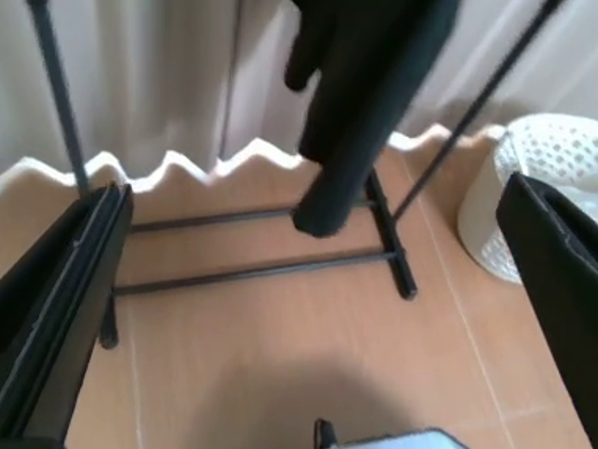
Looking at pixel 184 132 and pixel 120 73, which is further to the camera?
pixel 184 132

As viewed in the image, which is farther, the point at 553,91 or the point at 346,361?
the point at 553,91

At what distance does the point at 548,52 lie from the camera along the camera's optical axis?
4.440ft

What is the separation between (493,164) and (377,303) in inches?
17.53

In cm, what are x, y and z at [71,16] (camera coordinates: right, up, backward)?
(-41.0, 37.5, -89.5)

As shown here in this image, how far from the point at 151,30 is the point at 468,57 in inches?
30.60

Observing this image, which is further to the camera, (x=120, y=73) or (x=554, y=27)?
(x=554, y=27)

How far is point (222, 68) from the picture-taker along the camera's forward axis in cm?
104.6

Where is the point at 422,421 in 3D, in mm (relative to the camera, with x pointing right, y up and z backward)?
(285, -456, -1203)

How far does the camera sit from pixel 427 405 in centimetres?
122.5

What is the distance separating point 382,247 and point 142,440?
76.0 centimetres

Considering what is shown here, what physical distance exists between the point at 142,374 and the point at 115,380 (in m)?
0.057

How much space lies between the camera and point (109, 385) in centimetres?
109.3

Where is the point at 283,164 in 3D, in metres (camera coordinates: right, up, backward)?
(-0.048, 0.175, -1.475)

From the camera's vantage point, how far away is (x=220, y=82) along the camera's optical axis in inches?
42.52

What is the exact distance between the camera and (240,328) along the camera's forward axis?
121.7cm

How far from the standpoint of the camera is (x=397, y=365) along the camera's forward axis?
125.7 centimetres

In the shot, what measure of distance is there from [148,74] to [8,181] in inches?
21.13

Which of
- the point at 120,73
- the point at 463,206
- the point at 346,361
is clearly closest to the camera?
the point at 120,73

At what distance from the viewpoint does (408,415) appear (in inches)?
47.36

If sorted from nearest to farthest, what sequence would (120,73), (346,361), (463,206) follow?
(120,73), (346,361), (463,206)

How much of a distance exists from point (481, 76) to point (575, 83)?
0.344 m

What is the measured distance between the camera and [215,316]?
4.000ft
